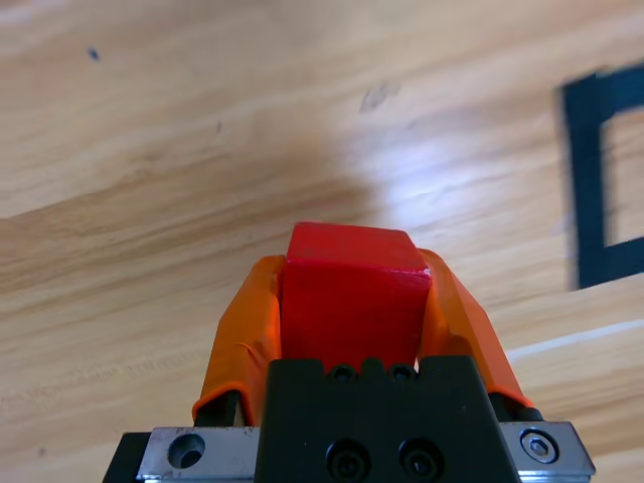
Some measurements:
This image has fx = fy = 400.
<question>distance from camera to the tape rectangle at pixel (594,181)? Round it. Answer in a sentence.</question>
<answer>The distance from the camera to the tape rectangle at pixel (594,181) is 18 centimetres.</answer>
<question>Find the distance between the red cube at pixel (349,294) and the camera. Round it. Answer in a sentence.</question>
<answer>Seen from the camera, the red cube at pixel (349,294) lies at a depth of 11 centimetres.</answer>
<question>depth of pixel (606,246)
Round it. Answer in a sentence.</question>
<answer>In camera coordinates, pixel (606,246) has a depth of 20 centimetres.</answer>
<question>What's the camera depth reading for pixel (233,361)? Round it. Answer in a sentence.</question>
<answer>The z-distance from the camera to pixel (233,361) is 9 centimetres.</answer>
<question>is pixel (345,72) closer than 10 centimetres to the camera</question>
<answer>No</answer>
